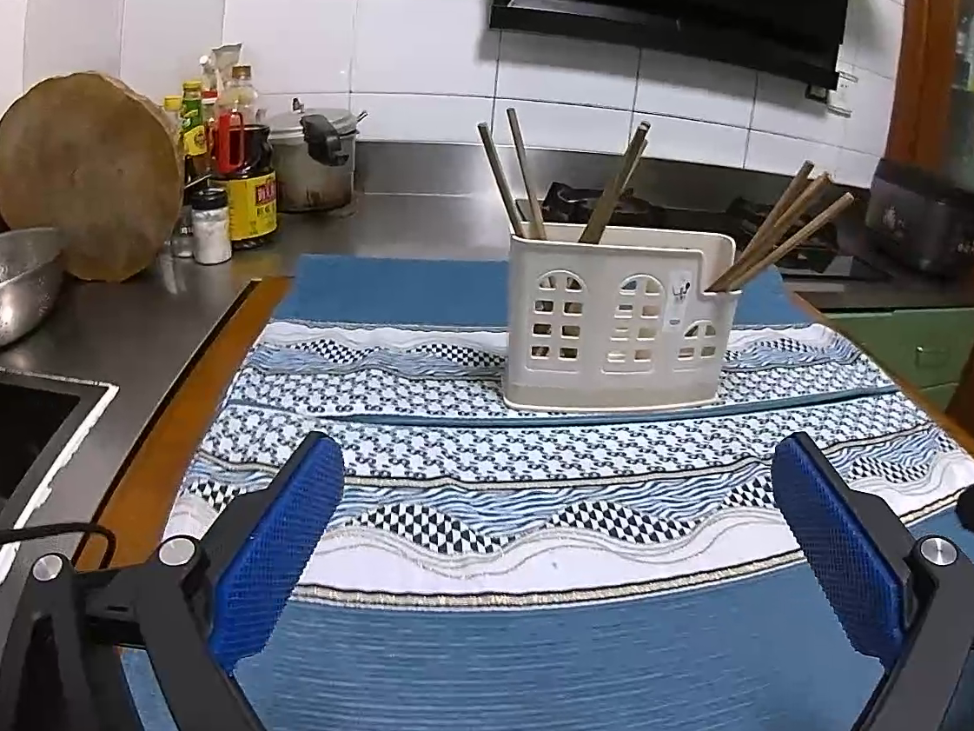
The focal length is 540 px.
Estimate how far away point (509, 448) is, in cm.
39.5
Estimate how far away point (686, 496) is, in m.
0.360
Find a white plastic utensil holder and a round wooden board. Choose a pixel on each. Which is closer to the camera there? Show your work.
White plastic utensil holder: at (611, 324), depth ≈ 41.6 cm
Round wooden board: at (109, 132), depth ≈ 50.6 cm
Comparison: 41.6 < 50.6
Closer to the camera: white plastic utensil holder
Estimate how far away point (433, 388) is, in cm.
45.2
